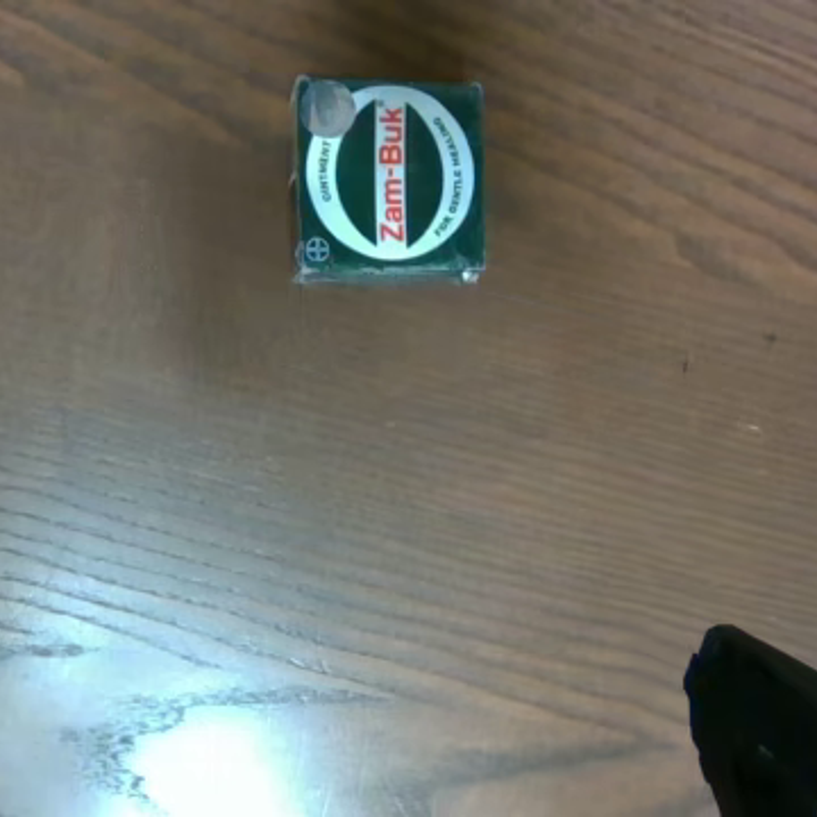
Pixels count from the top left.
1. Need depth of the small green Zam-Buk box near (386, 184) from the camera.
239 mm.
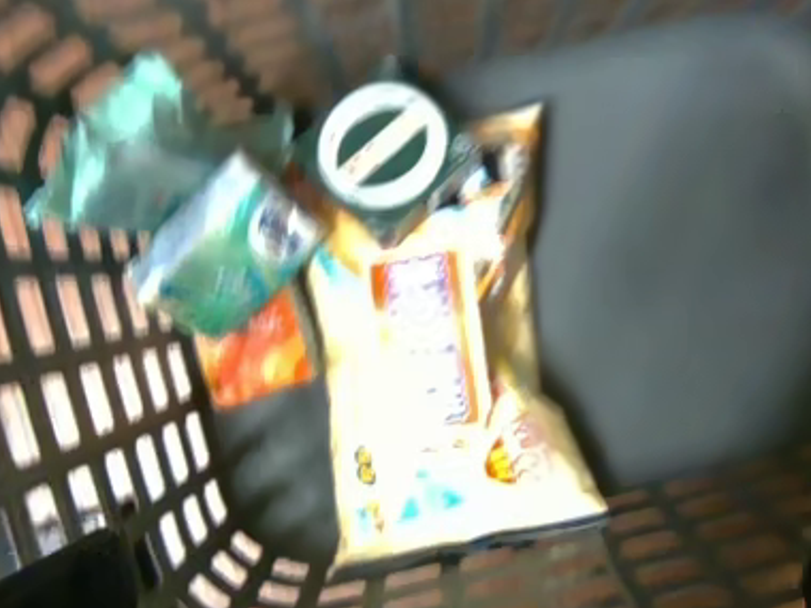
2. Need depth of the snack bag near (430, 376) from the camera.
318 mm.
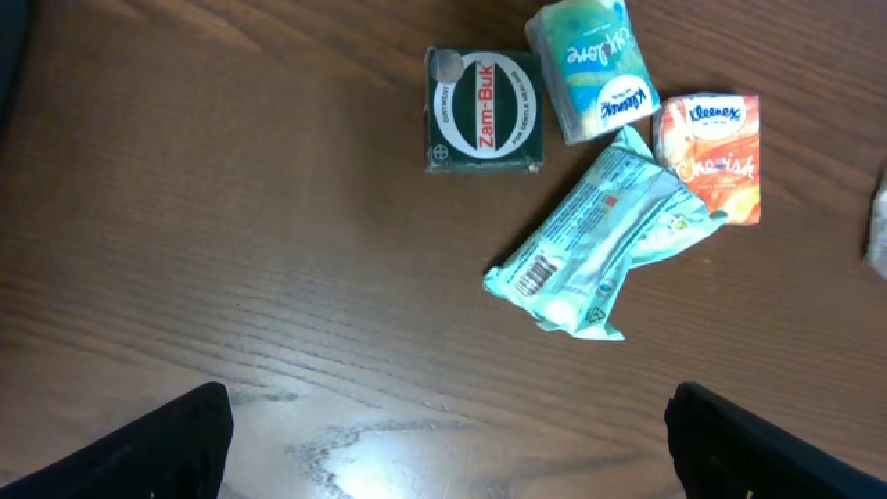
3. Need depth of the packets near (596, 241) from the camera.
241 mm.
